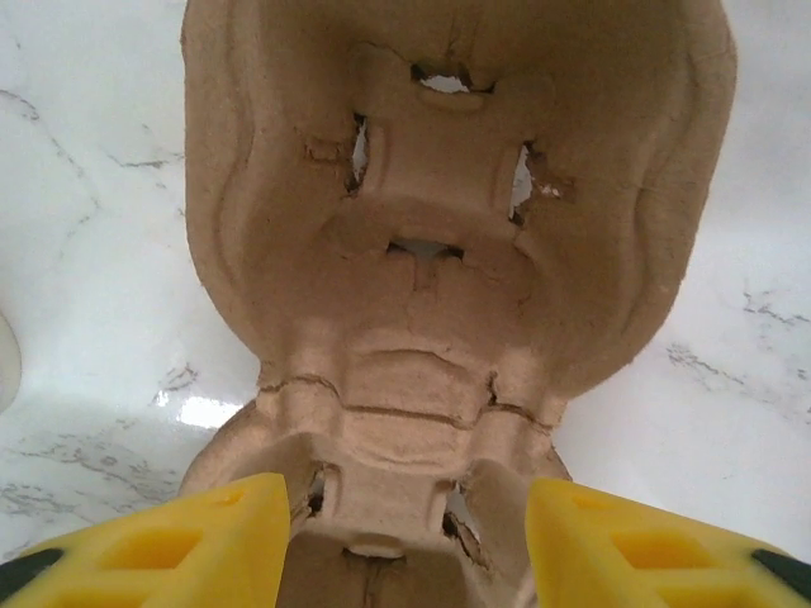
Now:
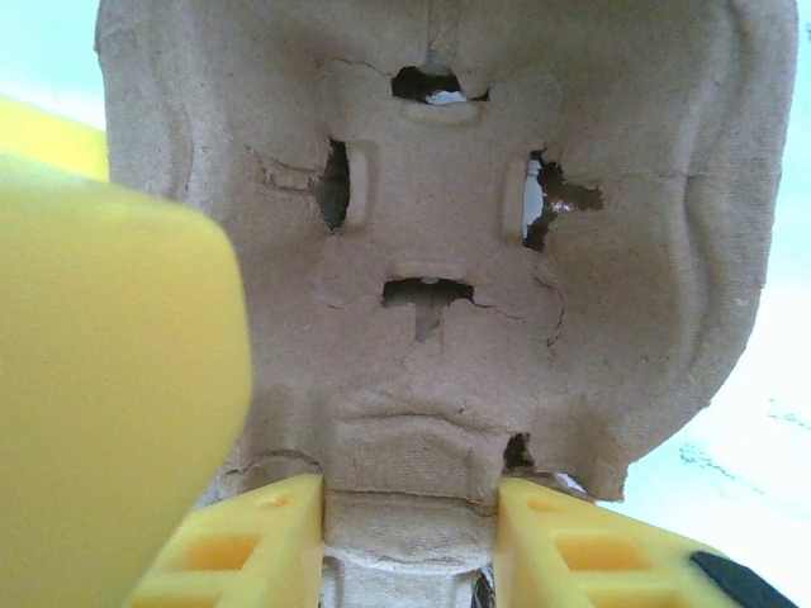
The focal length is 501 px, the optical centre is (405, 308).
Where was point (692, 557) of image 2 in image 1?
on the gripper
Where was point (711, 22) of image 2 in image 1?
moved
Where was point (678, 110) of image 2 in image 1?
moved
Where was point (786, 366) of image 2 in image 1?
[755, 262]
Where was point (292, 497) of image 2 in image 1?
moved
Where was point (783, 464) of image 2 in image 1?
[756, 354]
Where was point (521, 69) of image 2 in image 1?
moved
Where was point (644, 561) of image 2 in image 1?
on the gripper
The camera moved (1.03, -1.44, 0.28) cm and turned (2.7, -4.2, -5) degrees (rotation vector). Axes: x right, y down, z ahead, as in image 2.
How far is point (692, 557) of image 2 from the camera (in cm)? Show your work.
Match in image 1: it moves with the camera, so can't triangulate
Estimated depth ≈ 6.2 cm
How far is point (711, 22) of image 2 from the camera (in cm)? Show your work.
Match in image 1: it moved, so can't triangulate
Estimated depth ≈ 7.1 cm
